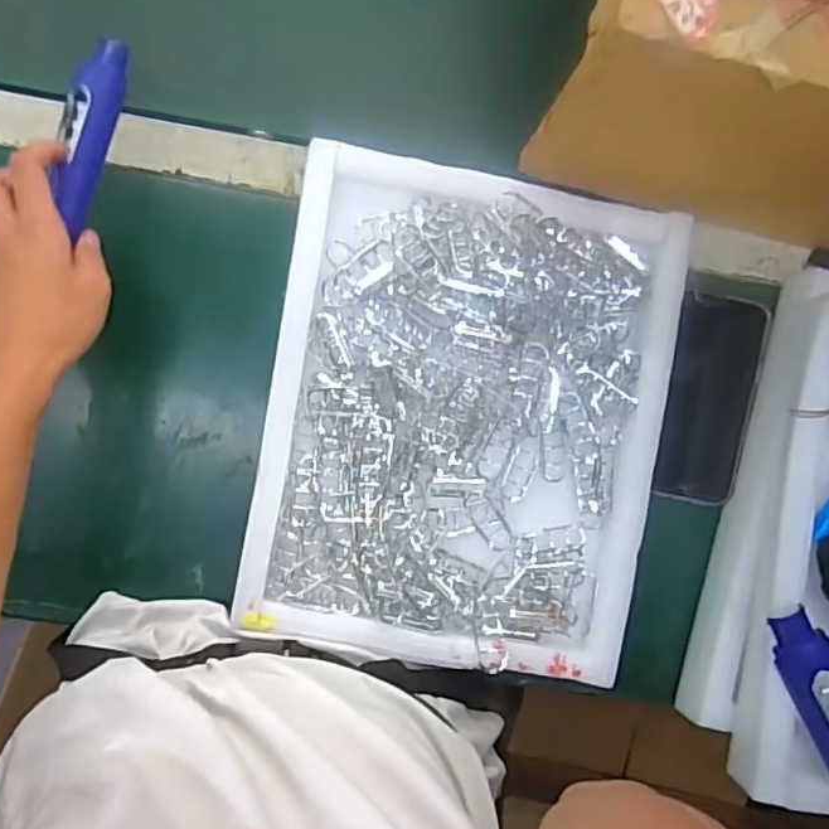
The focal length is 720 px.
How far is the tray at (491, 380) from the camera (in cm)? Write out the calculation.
Endpoints: (502, 176), (419, 663)
Actual size ≈ 36.7 cm
Apparent size = √((502 − 419)² + (663 − 176)²) = 494 px
Depth = focal length × actual size ÷ apparent size = 720 × 36.7 ÷ 494 = 53.5 cm
